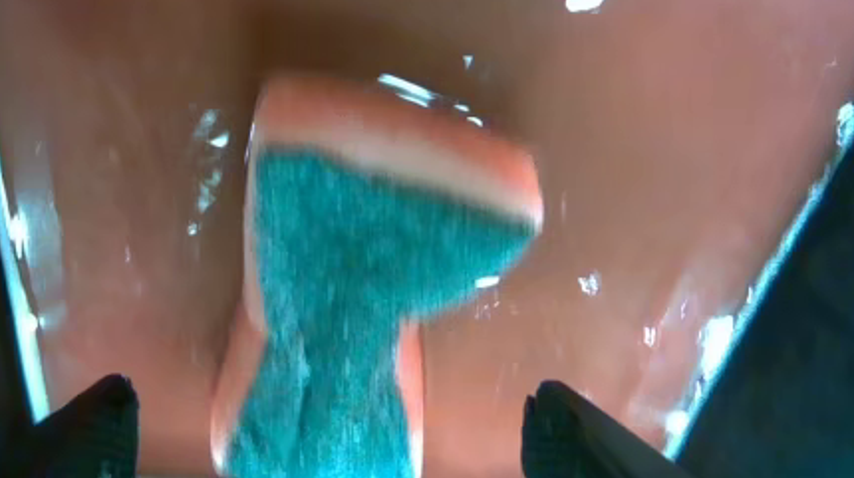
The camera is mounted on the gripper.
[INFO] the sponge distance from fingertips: 3.5 centimeters
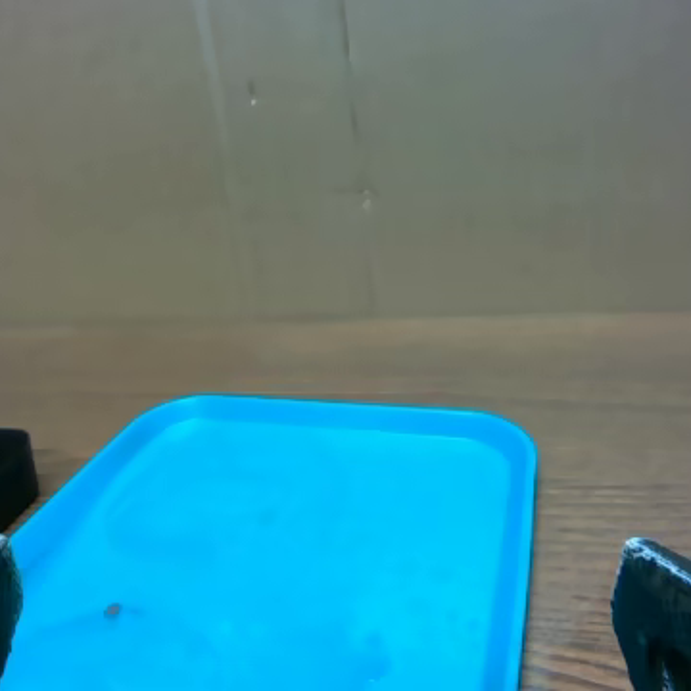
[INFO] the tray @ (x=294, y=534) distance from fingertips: 28.3 centimeters
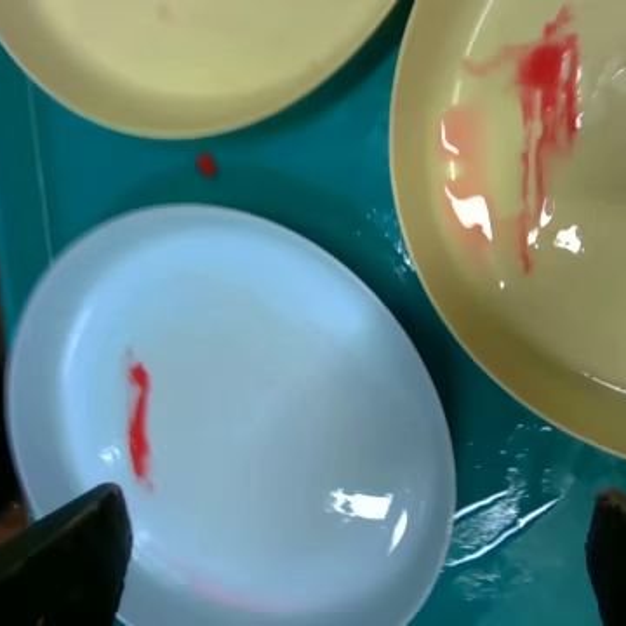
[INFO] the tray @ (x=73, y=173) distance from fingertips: 19.9 centimeters
